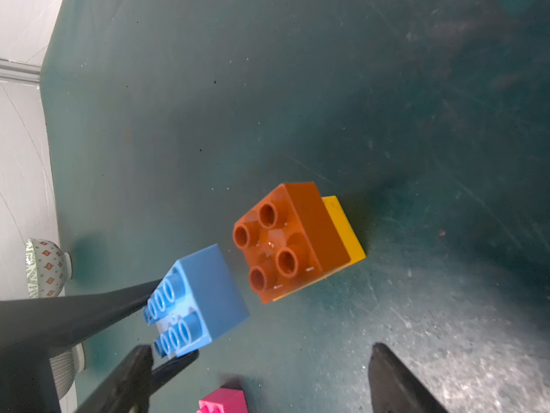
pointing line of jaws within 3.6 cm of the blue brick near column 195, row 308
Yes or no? Yes
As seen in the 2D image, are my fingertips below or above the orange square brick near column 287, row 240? Below
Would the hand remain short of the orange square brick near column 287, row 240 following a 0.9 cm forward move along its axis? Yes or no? Yes
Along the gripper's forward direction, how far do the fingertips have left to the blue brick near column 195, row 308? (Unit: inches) Roughly 0.9 in
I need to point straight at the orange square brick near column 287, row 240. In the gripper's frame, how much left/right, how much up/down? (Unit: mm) Right: 12 mm; up: 29 mm
